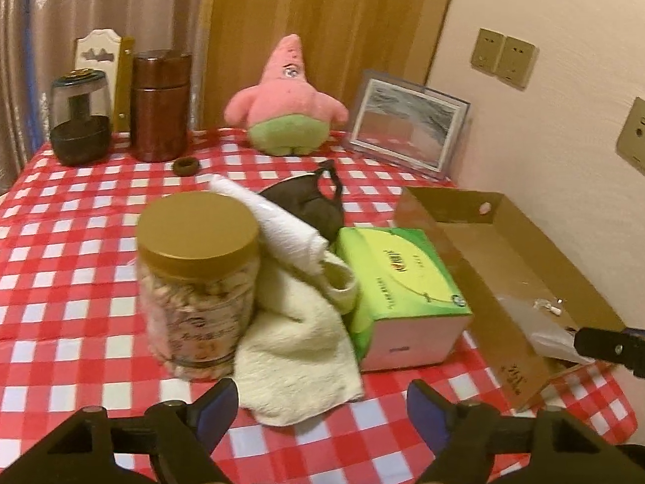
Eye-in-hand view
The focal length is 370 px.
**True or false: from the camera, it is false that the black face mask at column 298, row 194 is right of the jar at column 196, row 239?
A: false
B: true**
A

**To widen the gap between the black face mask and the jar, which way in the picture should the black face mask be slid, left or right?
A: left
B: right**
B

